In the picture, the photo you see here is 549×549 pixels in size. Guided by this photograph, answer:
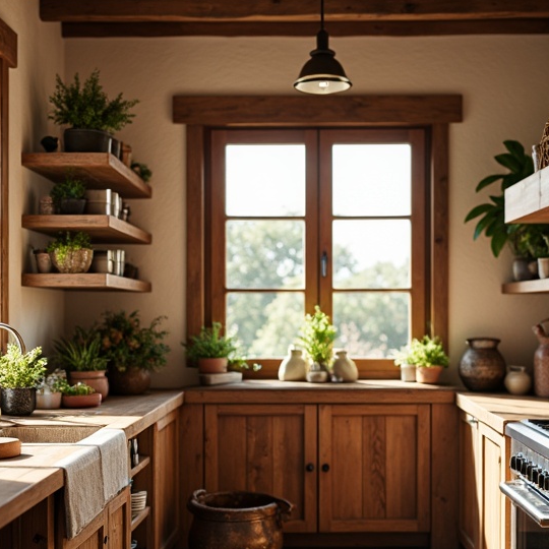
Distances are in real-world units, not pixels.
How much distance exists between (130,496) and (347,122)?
2666 millimetres

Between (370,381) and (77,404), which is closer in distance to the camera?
(77,404)

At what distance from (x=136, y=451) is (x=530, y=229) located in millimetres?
2392

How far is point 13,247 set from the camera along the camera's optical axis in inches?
195

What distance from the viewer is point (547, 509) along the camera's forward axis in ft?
10.9

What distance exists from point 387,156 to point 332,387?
1.48 m

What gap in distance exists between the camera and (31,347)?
17.3 feet

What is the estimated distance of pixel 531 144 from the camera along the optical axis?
5990 millimetres

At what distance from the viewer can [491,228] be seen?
5.69 meters

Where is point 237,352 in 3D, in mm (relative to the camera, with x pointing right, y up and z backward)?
(-217, -456, -5988)

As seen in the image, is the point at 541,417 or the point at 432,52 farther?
the point at 432,52

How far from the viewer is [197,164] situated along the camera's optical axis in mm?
6083

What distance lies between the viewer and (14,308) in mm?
4957

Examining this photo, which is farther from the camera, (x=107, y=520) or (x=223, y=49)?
(x=223, y=49)

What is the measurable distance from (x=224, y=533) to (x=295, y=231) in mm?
2006

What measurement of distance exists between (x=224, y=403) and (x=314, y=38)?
7.13 ft

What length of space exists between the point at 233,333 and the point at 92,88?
1653 mm

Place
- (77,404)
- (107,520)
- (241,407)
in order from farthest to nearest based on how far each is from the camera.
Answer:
(241,407) > (77,404) > (107,520)

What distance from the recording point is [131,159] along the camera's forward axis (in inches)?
236

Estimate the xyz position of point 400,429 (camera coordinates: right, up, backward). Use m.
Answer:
(0.69, -0.85, -5.56)

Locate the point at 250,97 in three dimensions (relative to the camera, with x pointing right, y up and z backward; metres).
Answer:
(-0.14, 1.02, -6.07)

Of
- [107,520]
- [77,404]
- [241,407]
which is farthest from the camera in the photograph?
[241,407]

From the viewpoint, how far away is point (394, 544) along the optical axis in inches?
223
